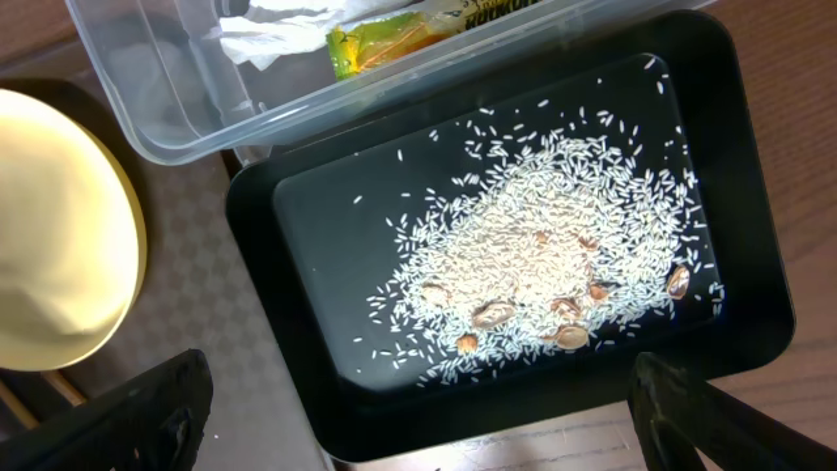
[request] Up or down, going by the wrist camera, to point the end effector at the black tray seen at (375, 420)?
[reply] down
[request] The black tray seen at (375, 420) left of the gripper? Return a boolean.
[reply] true
